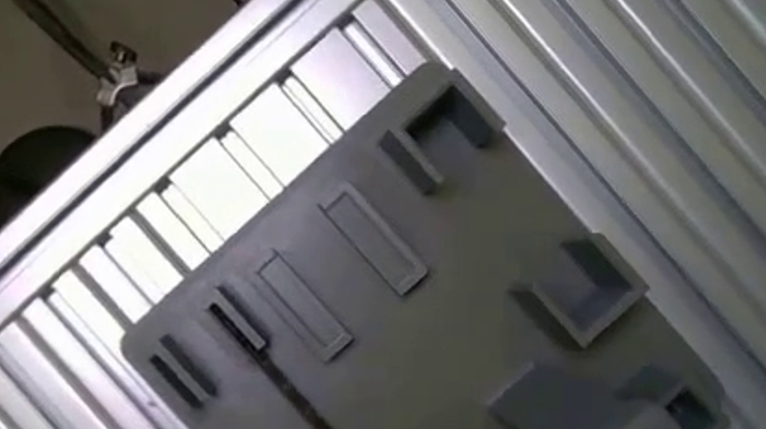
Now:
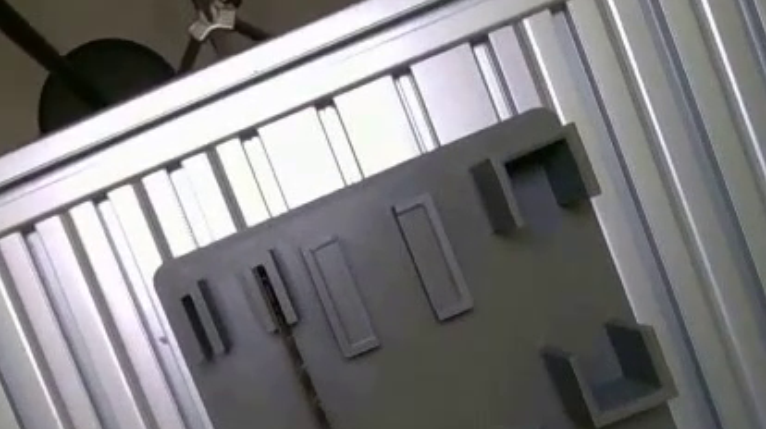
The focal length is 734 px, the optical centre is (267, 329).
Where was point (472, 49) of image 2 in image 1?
[342, 31]
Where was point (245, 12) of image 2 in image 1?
[143, 62]
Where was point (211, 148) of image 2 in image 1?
[133, 210]
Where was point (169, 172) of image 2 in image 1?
[102, 246]
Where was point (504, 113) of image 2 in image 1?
[393, 80]
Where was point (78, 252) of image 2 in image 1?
[43, 349]
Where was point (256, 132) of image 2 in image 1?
[169, 180]
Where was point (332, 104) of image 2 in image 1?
[230, 129]
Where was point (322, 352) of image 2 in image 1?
[301, 364]
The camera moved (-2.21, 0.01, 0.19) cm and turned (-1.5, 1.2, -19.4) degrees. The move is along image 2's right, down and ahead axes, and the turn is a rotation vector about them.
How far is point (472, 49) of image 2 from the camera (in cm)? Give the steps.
Match in image 1: (342, 31)
Lens distortion: small
With the camera's turn undone = (342, 31) rotated by (1.5, -1.2, 19.4) degrees = (426, 50)
Shift in x = 426 - 472 = -46 px
Pixels from centre = 426 - 267 = 159 px
Depth = (focal length · move right - pixels from centre · move ahead) / shift = (734 · (-2.21) - 159 · 0.19) / (-46) = (-1622.14 - 30.21) / (-46) = -1652.35 / (-46) = 35.9 cm
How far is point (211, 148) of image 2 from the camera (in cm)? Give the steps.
Match in image 1: (133, 210)
Lens distortion: small
With the camera's turn undone = (133, 210) rotated by (1.5, -1.2, 19.4) degrees = (167, 149)
Shift in x = 167 - 211 = -44 px
Pixels from centre = 167 - 267 = -100 px
Depth = (focal length · move right - pixels from centre · move ahead) / shift = (734 · (-2.21) - (-100) · 0.19) / (-44) = (-1622.14 - (-19)) / (-44) = -1603.14 / (-44) = 36.4 cm
